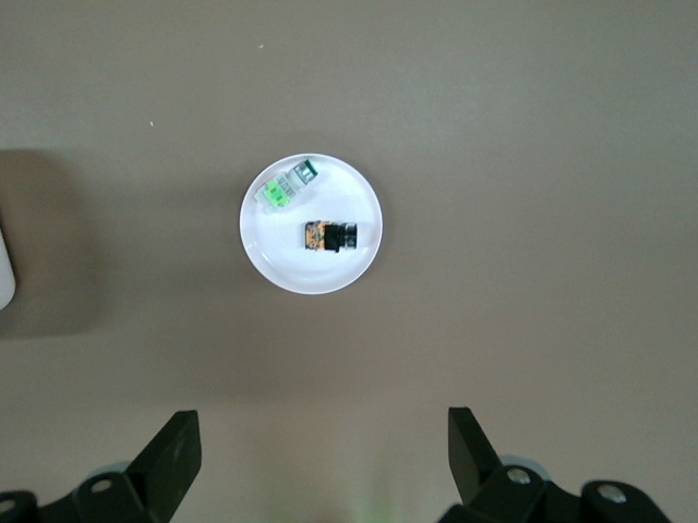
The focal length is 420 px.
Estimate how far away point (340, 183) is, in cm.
54.7
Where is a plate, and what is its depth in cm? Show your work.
Location: (340, 195)
Edge pixels: (240, 223), (382, 223)
Apparent size = 382 - 240 = 142 px
True size ≈ 18.5 cm
Depth = focal length × true size / apparent size = 420 × 18.5 / 142 = 54.7 cm
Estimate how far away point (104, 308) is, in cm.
59.1
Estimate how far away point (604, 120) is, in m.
0.53
